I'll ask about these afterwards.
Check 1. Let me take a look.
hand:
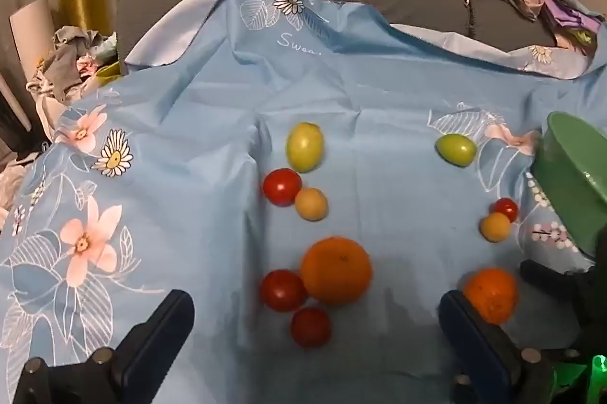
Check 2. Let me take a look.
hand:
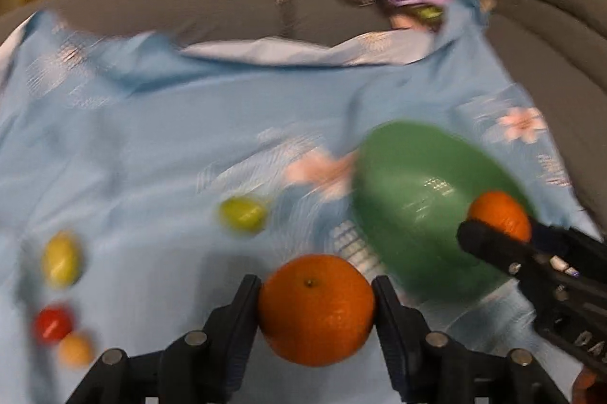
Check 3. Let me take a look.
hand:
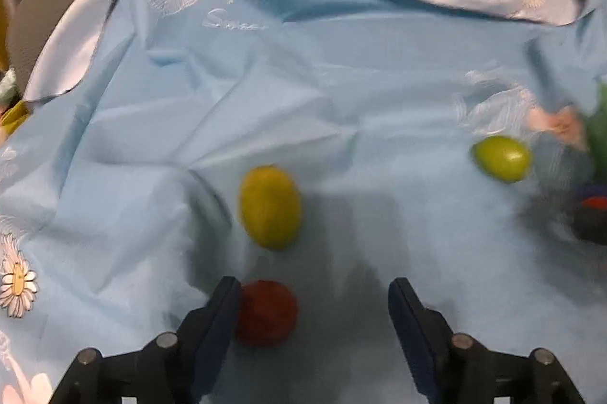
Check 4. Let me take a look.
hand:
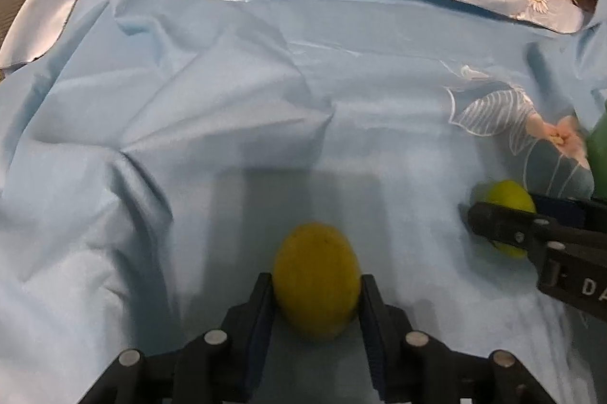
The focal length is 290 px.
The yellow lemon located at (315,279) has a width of 3.3 cm.
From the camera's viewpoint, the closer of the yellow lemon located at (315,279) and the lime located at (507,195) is the yellow lemon.
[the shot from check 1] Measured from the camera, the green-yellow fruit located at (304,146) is 26.6 cm away.
